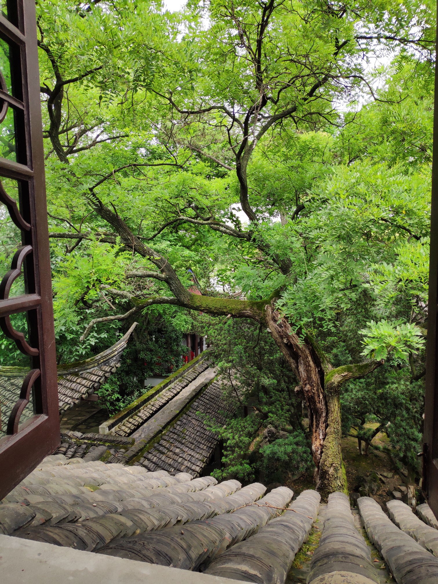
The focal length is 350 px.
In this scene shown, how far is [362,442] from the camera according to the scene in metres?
10.4

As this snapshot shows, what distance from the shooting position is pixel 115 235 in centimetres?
641

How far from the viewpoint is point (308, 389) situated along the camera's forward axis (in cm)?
579

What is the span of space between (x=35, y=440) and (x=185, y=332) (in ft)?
42.6

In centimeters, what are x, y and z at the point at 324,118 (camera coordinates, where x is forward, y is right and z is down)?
(577, 173, -286)

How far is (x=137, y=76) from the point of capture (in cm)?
365

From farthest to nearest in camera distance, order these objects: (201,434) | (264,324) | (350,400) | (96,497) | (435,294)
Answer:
(201,434)
(350,400)
(264,324)
(96,497)
(435,294)

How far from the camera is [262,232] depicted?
225 inches

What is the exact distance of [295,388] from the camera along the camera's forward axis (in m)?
5.98

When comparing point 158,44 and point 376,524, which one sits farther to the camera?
point 158,44

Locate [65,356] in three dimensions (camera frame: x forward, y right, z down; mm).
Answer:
(10172, -4466, 1878)

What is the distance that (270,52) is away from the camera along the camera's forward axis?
194 inches

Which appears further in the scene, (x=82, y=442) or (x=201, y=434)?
(x=201, y=434)

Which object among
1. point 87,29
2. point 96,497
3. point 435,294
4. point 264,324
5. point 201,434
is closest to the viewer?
point 435,294

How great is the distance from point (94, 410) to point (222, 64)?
1034 centimetres

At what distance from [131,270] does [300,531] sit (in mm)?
4770

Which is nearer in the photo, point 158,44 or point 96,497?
point 96,497

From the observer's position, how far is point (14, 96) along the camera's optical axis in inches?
55.6

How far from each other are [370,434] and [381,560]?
7850 millimetres

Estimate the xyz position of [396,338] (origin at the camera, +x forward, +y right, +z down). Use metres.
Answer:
(3.25, 1.64, 0.43)

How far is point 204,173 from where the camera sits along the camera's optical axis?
7551mm

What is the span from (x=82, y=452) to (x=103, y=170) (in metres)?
4.80

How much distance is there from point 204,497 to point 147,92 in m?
5.31
